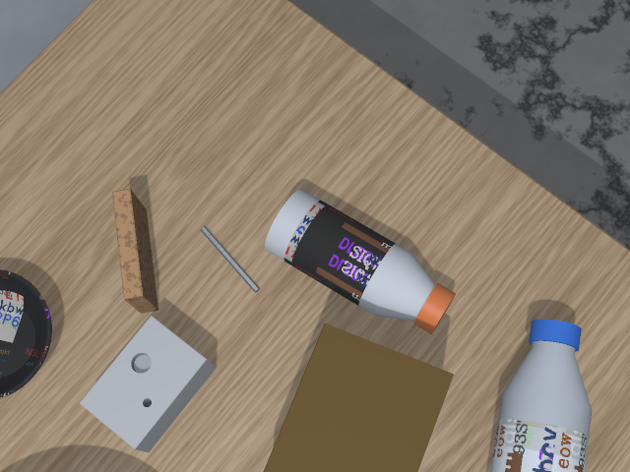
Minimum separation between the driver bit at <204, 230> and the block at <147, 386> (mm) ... 54
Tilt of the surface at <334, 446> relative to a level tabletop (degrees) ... 0
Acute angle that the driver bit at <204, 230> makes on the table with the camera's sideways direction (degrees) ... 49
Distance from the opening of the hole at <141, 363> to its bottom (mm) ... 7
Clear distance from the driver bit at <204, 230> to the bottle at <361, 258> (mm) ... 23
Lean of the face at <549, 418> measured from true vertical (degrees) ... 87
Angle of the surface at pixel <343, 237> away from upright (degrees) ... 79
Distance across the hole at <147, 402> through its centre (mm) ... 5
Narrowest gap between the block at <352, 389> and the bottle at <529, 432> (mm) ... 36
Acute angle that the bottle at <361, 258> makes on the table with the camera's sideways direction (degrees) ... 32
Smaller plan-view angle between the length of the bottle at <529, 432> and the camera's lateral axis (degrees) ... 79
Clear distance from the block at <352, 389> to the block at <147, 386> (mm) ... 65
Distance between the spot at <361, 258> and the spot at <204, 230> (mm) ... 118
